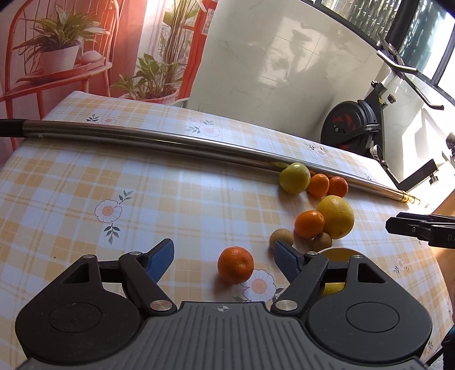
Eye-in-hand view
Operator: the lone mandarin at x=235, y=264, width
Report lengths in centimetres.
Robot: 3.4 centimetres
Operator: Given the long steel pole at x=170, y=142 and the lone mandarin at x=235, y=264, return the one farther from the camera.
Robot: the long steel pole
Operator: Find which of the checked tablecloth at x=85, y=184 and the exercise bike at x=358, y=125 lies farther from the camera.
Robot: the exercise bike
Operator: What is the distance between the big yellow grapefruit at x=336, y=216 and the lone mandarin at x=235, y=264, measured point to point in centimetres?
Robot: 15.6 centimetres
